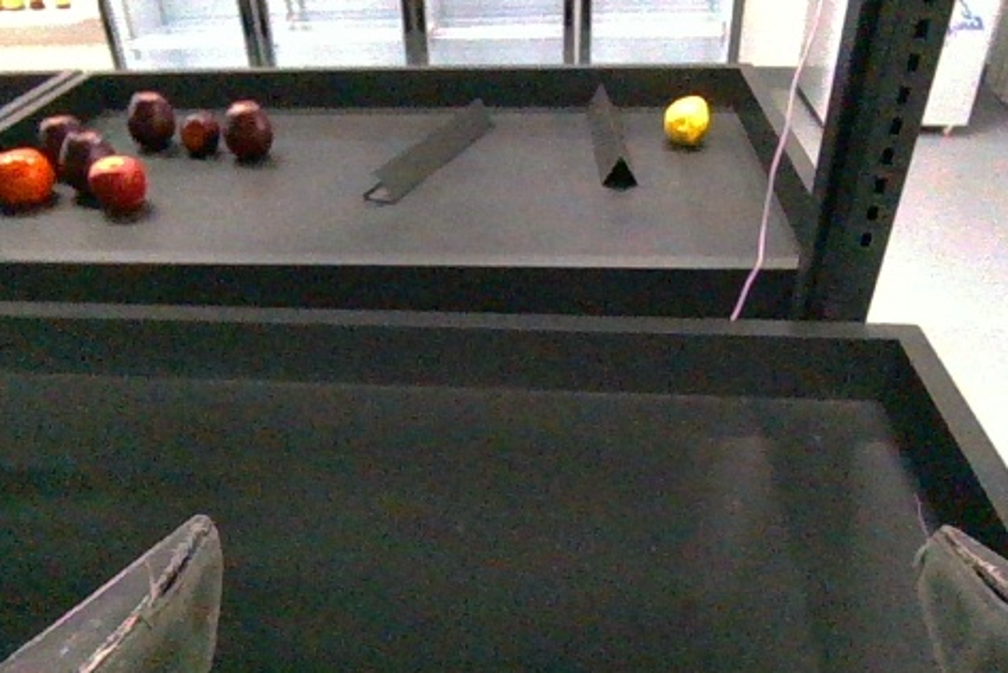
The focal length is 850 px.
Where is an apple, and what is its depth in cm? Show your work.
Position in the image: (246, 118)
Endpoints: (248, 101), (248, 161)
Size in the image = 161 − 101 = 60 px
Actual size ≈ 9.4 cm
Distance from the camera = focal length × actual size / size in the image = 850 × 9.4 / 60 = 133.2 cm
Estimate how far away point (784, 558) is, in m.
0.640
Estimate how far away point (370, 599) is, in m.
0.612
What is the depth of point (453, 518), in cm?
68.1
